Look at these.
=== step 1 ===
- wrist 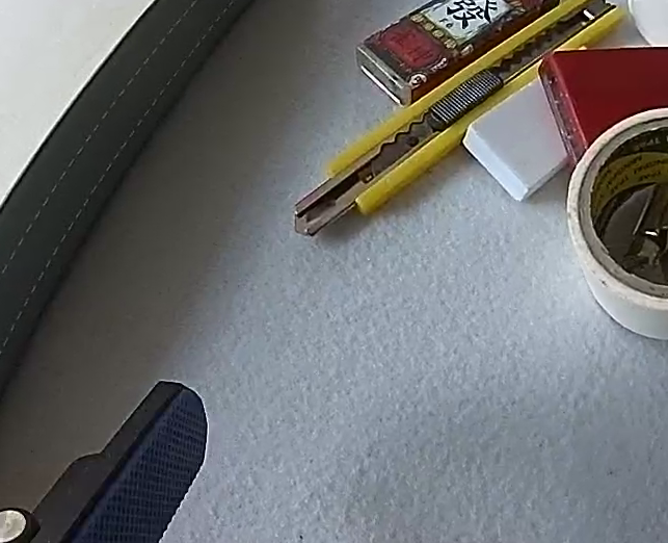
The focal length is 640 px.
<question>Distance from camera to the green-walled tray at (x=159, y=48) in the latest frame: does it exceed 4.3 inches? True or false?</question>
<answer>true</answer>
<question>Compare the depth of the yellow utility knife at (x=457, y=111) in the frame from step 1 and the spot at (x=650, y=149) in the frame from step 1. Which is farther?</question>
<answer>yellow utility knife at (x=457, y=111) in the frame from step 1</answer>
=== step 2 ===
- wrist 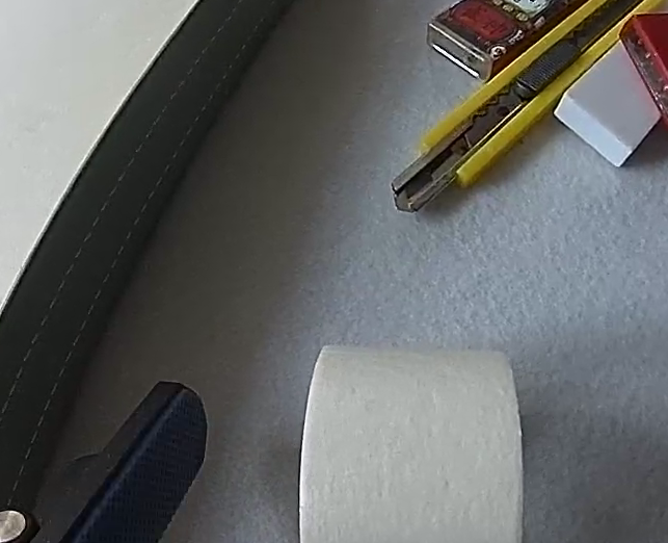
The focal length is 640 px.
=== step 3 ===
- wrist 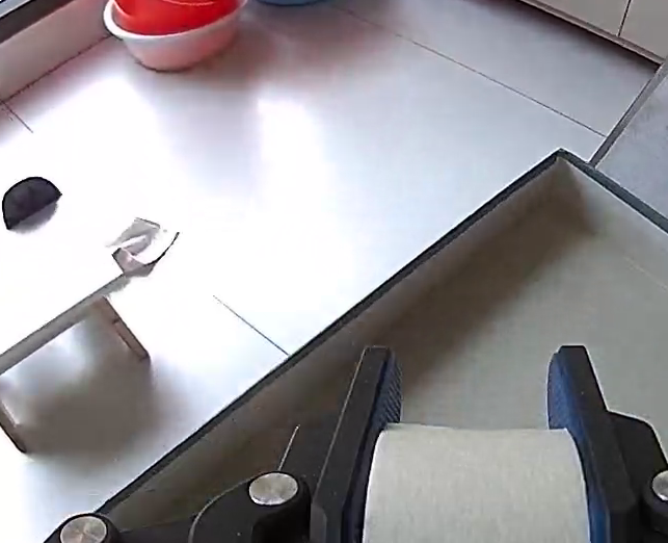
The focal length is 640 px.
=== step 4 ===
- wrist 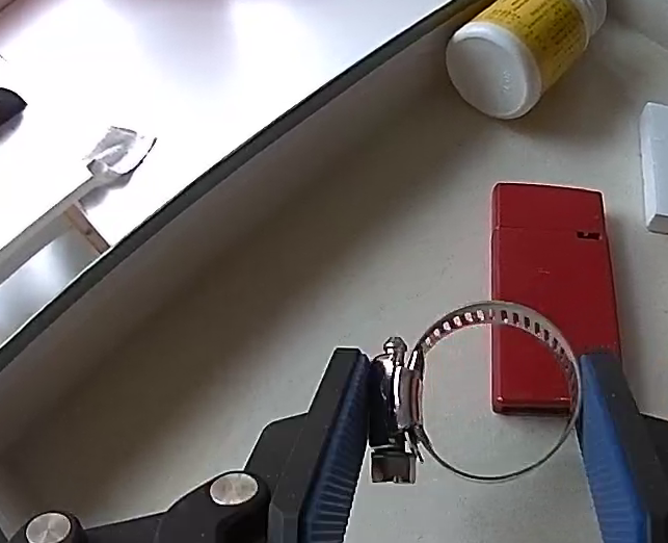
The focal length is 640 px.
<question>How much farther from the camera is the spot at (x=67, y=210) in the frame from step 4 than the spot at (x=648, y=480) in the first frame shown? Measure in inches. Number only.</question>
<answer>22.2</answer>
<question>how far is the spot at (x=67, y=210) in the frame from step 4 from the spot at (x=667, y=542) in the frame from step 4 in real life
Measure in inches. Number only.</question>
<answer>28.7</answer>
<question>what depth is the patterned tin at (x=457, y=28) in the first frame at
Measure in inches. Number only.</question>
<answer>7.0</answer>
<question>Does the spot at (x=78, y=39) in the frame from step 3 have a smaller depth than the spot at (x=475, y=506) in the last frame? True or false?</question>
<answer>false</answer>
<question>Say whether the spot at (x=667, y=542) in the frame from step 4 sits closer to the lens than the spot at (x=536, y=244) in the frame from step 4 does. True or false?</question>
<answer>true</answer>
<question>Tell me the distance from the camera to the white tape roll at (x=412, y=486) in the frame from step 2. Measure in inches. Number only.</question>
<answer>3.2</answer>
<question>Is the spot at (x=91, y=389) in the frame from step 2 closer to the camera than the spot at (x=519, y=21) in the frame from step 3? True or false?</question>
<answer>true</answer>
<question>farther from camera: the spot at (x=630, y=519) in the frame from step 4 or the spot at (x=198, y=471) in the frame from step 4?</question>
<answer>spot at (x=198, y=471) in the frame from step 4</answer>
